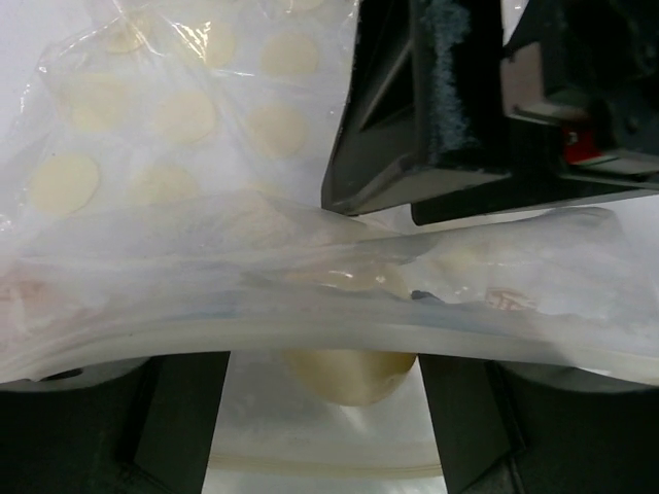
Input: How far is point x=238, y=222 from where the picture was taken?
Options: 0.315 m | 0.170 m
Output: 0.170 m
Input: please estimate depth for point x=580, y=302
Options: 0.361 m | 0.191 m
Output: 0.191 m
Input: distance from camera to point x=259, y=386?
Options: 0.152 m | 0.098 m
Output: 0.152 m
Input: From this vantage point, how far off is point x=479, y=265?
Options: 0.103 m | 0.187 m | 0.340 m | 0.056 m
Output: 0.187 m
